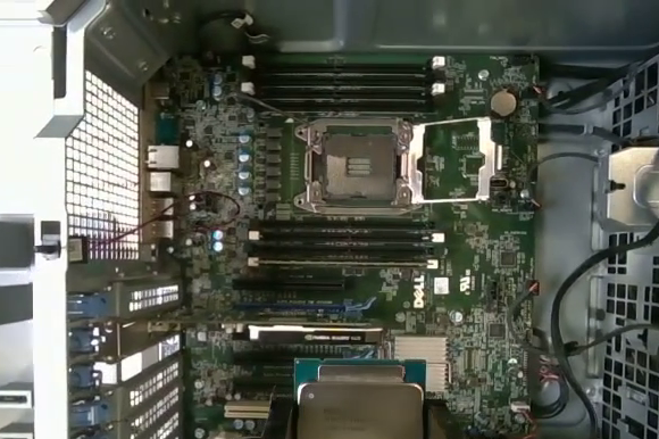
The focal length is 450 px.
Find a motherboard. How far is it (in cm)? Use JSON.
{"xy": [355, 188], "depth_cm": 36.0}
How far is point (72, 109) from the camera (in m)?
0.230
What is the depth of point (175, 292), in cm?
35.3
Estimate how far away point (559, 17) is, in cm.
30.8
